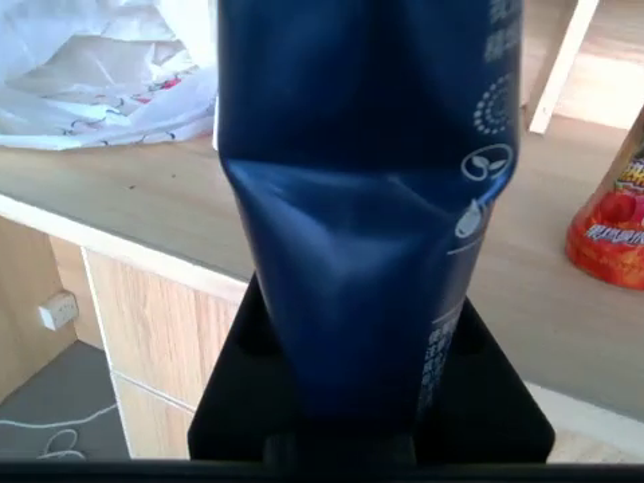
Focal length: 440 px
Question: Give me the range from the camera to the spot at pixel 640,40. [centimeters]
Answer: Roughly 49 cm.

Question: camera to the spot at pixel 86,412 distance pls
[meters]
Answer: About 1.18 m.

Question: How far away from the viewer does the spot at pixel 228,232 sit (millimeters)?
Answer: Its depth is about 293 mm.

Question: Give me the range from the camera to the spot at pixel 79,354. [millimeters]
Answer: Looks like 1313 mm.

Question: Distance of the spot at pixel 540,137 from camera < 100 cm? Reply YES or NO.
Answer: YES

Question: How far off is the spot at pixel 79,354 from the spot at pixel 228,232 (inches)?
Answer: 50 in or so.

